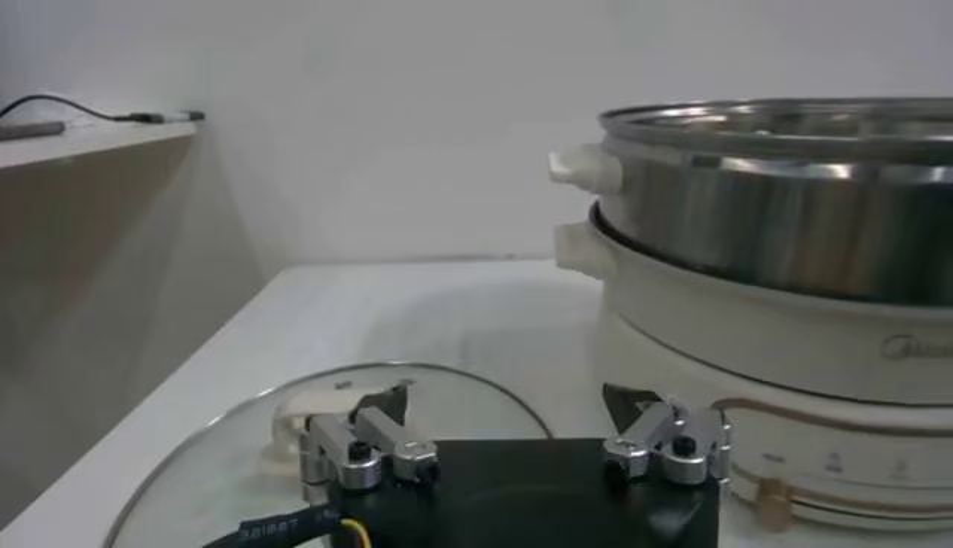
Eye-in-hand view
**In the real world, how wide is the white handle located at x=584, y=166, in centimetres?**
Best guess: 4.8 centimetres.

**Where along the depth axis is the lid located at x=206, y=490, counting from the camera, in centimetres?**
About 32.8 centimetres.

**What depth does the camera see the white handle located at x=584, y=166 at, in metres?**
The depth is 0.318 metres.

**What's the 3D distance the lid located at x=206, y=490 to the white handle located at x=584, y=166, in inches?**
13.1 inches

